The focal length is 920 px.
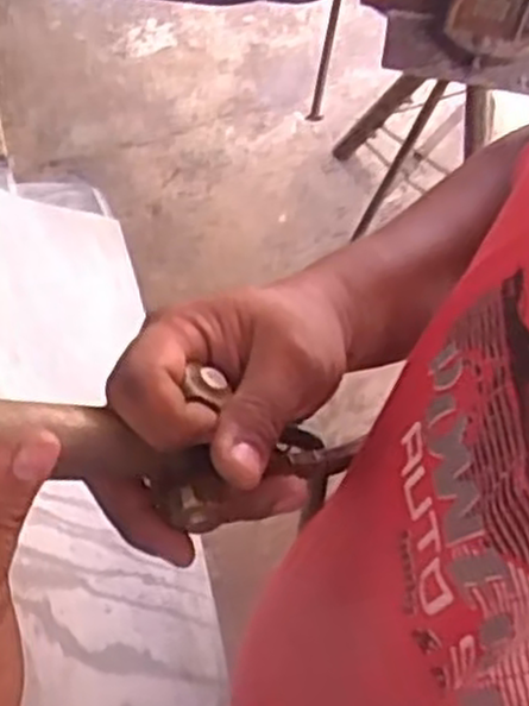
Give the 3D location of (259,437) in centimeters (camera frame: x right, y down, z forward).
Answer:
(-0.2, 3.3, 35.8)

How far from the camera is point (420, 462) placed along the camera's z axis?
34.5cm

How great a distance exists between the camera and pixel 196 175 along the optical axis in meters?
1.803

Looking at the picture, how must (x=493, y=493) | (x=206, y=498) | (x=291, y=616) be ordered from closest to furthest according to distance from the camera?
(x=493, y=493) → (x=206, y=498) → (x=291, y=616)

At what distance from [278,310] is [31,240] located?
0.340 meters

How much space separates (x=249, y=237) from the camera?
5.800 ft

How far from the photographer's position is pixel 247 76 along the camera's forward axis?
6.257 feet

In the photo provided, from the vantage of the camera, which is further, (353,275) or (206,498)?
(353,275)

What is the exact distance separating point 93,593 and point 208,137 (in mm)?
1385

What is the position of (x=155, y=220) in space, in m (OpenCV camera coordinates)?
(-0.213, -0.258, 1.774)

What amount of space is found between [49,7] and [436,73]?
3.100 feet

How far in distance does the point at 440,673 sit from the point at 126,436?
0.467 feet

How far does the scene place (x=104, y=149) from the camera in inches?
71.26

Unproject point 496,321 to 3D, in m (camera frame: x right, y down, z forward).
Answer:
(0.080, -0.011, 0.327)

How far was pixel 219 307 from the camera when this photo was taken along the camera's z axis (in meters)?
0.386

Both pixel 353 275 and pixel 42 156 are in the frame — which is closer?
pixel 353 275

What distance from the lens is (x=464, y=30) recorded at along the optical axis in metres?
1.405

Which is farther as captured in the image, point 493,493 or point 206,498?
point 206,498

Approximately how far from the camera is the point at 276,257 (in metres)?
1.764

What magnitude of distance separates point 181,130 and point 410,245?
1.447 meters

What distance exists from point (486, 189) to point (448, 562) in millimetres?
253

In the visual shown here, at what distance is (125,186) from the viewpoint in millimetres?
1795

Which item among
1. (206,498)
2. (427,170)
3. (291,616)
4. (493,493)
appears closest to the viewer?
(493,493)
